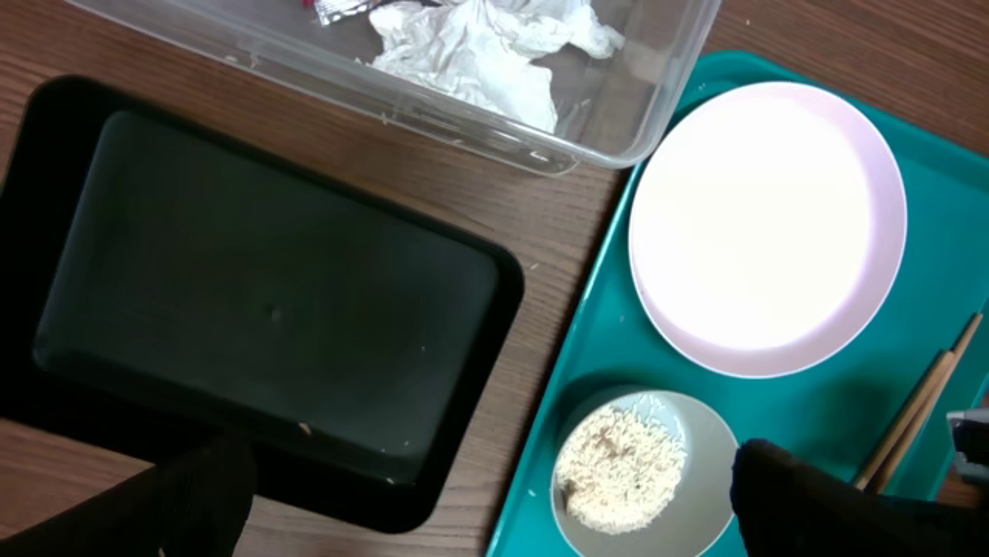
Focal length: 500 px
**In this image, is the black tray at 238,300 less than 60 cm from the tips of the fingers? True or false?**
true

